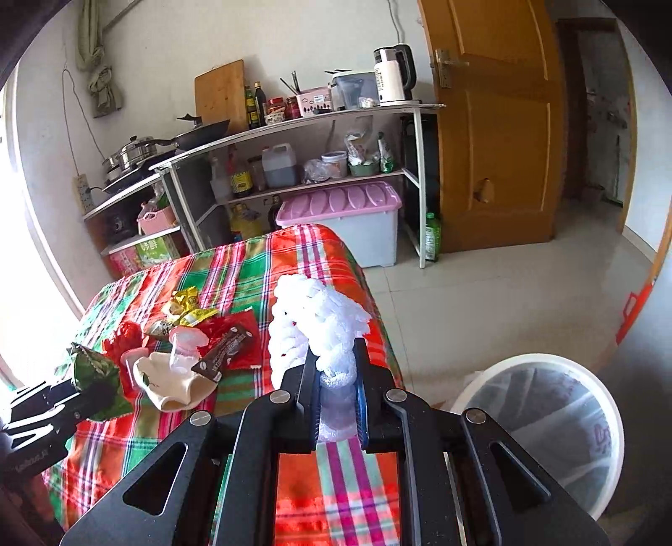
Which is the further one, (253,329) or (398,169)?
(398,169)

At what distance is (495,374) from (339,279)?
0.223m

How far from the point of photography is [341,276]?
0.339 metres

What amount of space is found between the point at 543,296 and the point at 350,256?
99.5cm

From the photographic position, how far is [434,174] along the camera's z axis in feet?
3.395

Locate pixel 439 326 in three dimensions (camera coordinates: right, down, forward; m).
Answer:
(0.382, 0.160, 0.877)

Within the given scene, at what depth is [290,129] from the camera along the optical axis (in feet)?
3.754

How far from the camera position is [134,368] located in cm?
19.5

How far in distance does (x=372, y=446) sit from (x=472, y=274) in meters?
1.172

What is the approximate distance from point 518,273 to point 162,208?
1667mm

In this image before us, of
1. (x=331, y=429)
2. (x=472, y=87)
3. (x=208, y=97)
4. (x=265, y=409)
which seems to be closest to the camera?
(x=265, y=409)

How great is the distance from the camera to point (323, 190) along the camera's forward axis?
125.2 cm

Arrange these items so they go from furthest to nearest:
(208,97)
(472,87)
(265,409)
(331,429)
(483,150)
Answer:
(208,97) → (483,150) → (472,87) → (331,429) → (265,409)

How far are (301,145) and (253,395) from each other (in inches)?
50.48

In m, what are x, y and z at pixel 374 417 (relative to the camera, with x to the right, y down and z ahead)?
(0.012, 0.040, 0.069)

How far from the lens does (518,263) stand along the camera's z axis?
3.456 feet

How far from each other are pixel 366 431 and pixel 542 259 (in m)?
1.475

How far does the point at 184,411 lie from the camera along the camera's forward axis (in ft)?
0.660

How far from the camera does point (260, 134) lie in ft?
2.858

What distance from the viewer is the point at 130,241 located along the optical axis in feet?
3.395

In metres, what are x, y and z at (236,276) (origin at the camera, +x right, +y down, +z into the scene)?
(-0.149, -0.010, 0.377)

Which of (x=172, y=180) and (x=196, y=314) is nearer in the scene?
(x=196, y=314)

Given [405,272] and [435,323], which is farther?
[405,272]
